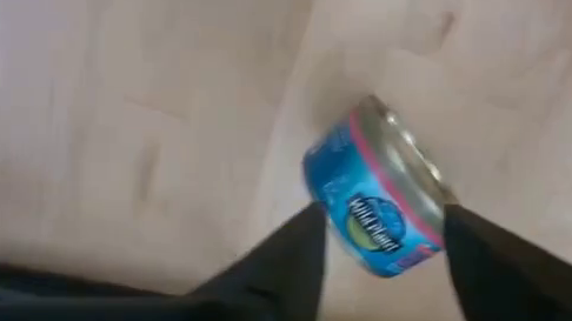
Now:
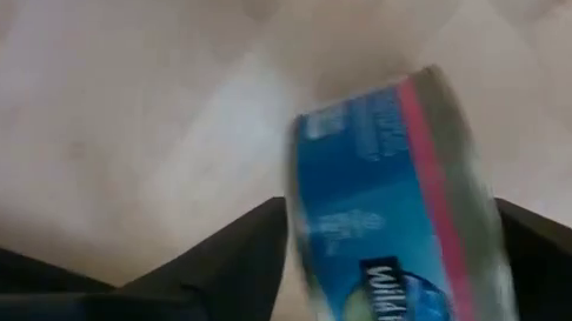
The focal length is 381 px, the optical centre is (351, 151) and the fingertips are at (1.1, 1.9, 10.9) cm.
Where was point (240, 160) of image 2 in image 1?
[288, 192]
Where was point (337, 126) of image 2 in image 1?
[323, 142]
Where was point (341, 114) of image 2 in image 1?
[325, 136]
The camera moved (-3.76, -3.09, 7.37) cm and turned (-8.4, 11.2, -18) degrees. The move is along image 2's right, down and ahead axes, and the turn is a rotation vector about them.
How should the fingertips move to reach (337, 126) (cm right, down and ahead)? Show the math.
Same point in image 1: (323, 142)
Lens distortion: small
Corrected for the turn = (323, 142) rotated by (8.4, -11.2, 18) degrees = (260, 64)
Shift in x = 260 - 337 = -77 px
Pixels from centre = 260 - 351 = -91 px
Depth = (focal length * move right - pixels from centre * move ahead) / shift = (381 * (-3.76) - (-91) * 7.37) / (-77) = (-1432.56 - (-670.67)) / (-77) = -761.89 / (-77) = 9.9 cm
Right of the camera = (x - centre x) * depth / focal length = (337 - 351) * 9.9 / 381 = -0.4 cm
Down from the camera = (y - centre y) * depth / focal length = (126 - 151) * 9.9 / 381 = -0.6 cm
Offset = (right, down, depth) - fingertips = (-0.4, -0.6, 9.9) - (1.1, 1.9, 10.9) = (-1.5, -2.5, -1.0) cm
Would the fingertips close on that exact spot? no
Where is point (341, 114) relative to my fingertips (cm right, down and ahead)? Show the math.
Same point in image 1: (325, 136)
Lens distortion: small
Corrected for the turn = (325, 136) rotated by (8.4, -11.2, 18) degrees = (263, 59)
Shift in x = 263 - 341 = -78 px
Pixels from centre = 263 - 351 = -88 px
Depth = (focal length * move right - pixels from centre * move ahead) / shift = (381 * (-3.76) - (-88) * 7.37) / (-78) = (-1432.56 - (-648.56)) / (-78) = -784 / (-78) = 10.1 cm
Right of the camera = (x - centre x) * depth / focal length = (341 - 351) * 10.1 / 381 = -0.3 cm
Down from the camera = (y - centre y) * depth / focal length = (114 - 151) * 10.1 / 381 = -1.0 cm
Offset = (right, down, depth) - fingertips = (-0.3, -1.0, 10.1) - (1.1, 1.9, 10.9) = (-1.4, -2.9, -0.8) cm
Would the fingertips close on that exact spot? no
